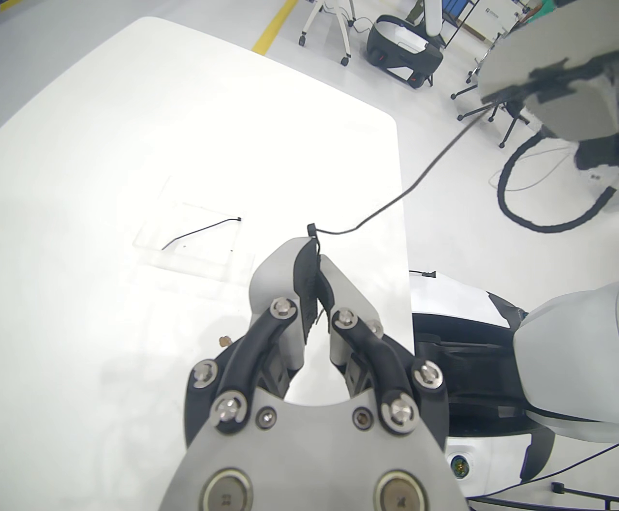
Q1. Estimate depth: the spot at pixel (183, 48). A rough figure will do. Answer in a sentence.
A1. The spot at pixel (183, 48) sits about 41 cm away.

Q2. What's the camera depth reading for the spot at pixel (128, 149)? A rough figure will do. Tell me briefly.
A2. About 29 cm.

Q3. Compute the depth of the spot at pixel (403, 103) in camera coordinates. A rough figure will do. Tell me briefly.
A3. Somewhere near 194 cm.

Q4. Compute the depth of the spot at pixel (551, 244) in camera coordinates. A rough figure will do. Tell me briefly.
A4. About 187 cm.

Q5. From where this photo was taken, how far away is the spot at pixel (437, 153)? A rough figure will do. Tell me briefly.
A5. Looks like 180 cm.

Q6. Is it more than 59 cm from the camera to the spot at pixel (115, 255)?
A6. no

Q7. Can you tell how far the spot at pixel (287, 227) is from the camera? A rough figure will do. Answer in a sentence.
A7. The camera is 33 cm from the spot at pixel (287, 227).

